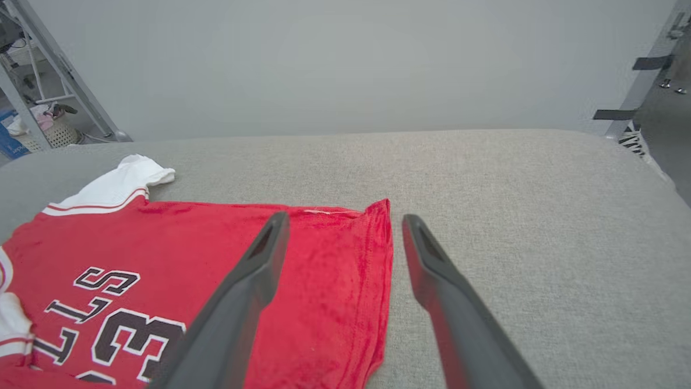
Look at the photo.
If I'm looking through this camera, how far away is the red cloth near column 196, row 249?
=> Around 27.3 cm
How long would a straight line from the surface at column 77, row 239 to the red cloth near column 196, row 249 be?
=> Around 15.9 cm
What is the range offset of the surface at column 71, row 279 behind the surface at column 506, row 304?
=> Around 4.9 cm
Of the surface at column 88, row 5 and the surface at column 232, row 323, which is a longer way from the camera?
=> The surface at column 88, row 5
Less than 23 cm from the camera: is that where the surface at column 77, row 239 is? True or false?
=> False
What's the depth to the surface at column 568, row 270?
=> Around 23.2 cm
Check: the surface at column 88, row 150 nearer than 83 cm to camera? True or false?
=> True
